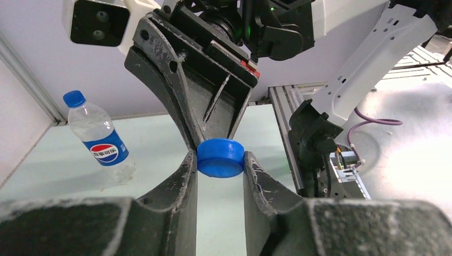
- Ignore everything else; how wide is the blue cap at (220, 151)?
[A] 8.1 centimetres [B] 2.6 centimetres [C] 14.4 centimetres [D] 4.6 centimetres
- B
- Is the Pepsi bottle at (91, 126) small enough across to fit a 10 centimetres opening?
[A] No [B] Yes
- B
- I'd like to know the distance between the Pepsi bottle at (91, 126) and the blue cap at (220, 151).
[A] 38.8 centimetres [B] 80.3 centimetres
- A
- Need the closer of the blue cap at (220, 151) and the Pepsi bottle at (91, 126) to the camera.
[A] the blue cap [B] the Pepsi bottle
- A
